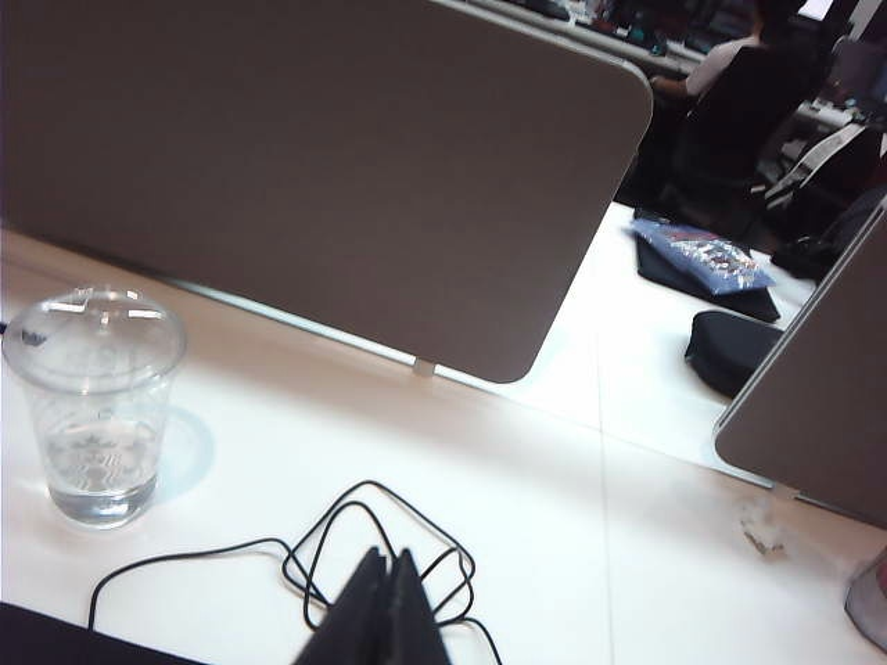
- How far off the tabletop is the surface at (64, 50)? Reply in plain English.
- It's 21.5 centimeters up.
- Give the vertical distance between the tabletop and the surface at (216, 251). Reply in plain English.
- It's 7.0 centimeters up.
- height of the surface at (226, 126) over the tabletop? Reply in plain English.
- It's 19.8 centimeters up.
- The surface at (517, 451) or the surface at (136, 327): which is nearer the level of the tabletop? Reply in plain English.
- The surface at (517, 451) is lower.
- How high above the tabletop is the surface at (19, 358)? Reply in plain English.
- Its height is 14.8 centimeters.
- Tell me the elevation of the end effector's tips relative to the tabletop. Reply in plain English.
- The drop is 33.0 centimeters.
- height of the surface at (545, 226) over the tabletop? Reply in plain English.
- Its height is 20.8 centimeters.
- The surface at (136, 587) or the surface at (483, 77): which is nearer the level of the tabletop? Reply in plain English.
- It's the surface at (136, 587).
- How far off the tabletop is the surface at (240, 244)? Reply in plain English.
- Its height is 8.7 centimeters.
